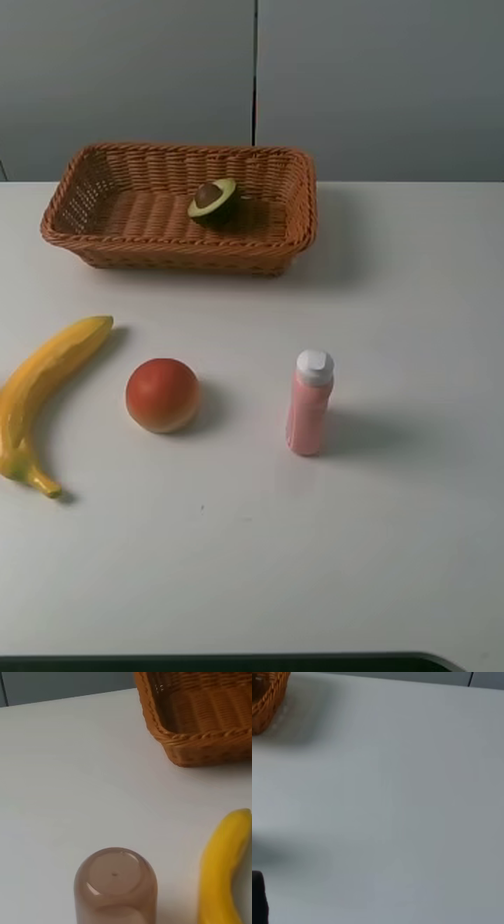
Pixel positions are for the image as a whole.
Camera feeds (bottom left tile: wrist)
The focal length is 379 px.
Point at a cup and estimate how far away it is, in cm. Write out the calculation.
Position in the image: (115, 908)
Endpoints: (75, 909), (156, 909)
Span in the image = 156 − 75 = 81 px
Actual span ≈ 6.5 cm
Distance = focal length × actual span / span in the image = 379 × 6.5 / 81 = 30.4 cm
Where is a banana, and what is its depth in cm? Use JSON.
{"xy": [223, 895], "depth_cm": 35.8}
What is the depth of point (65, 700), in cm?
66.2
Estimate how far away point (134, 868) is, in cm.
29.6
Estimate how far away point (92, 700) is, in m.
0.652
